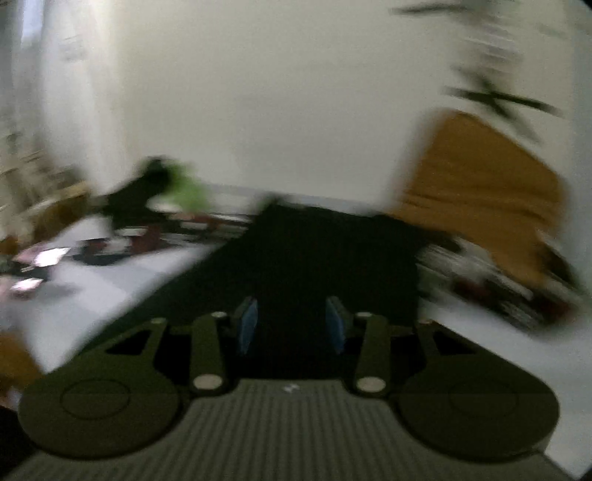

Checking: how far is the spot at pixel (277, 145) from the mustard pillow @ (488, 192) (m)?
0.404
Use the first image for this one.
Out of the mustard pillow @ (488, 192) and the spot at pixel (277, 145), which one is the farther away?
spot at pixel (277, 145)
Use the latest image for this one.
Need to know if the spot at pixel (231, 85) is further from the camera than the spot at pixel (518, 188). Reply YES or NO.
YES
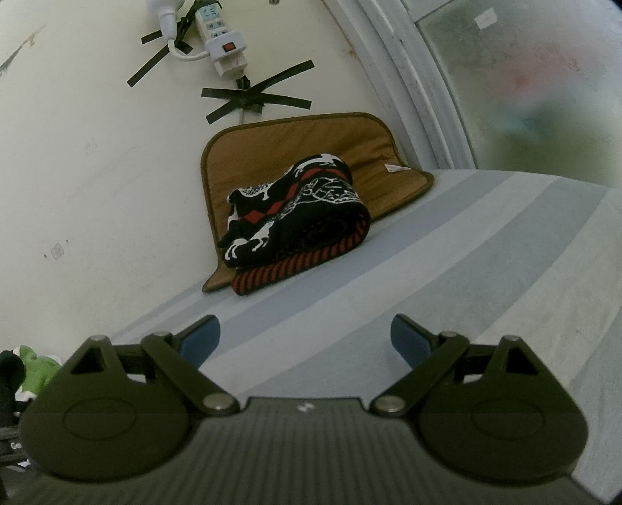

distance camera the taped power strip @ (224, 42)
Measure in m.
0.356
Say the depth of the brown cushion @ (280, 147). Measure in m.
0.421
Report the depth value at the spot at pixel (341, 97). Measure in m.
0.458
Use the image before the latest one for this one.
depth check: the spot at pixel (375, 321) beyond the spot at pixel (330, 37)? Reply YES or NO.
NO
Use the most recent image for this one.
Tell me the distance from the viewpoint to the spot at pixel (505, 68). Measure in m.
0.285
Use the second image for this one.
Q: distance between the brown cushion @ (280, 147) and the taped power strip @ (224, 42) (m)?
0.216
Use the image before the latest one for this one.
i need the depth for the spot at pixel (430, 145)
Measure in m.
0.390
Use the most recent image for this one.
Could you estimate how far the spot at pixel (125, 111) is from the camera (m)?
0.381
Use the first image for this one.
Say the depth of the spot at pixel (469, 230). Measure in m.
0.381
